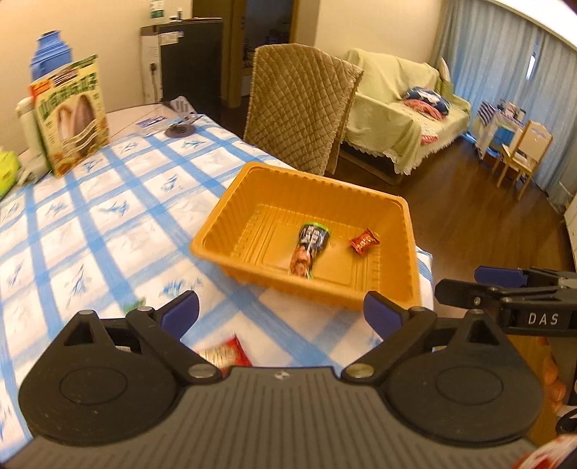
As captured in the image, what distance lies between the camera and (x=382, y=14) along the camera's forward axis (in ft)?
6.17

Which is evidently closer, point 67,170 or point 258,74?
point 67,170

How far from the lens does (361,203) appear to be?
16.61 inches

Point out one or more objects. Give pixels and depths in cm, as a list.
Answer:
- orange ribbed plastic tray (252, 174): 42.9 cm
- red packet (225, 354): 24.9 cm
- blue-checked counter (108, 223): 39.0 cm

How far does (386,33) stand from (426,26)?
1331 millimetres

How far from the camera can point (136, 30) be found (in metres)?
0.86

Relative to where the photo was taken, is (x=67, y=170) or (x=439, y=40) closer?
(x=67, y=170)

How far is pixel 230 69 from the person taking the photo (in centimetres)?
250.3

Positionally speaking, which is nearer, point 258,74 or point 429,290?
point 429,290

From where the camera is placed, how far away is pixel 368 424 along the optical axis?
0.137ft

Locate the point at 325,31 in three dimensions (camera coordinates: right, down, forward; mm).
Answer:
(338, -1517, 1647)

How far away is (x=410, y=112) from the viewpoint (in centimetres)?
222.7

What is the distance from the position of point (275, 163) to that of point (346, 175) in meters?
1.52

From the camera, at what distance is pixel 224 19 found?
2.12 m

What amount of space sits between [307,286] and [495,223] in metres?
2.47

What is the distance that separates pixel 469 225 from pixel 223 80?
282.6 cm

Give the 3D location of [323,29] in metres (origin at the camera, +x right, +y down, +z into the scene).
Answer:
(0.315, -1.512, 1.621)

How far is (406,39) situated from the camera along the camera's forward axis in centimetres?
237.6
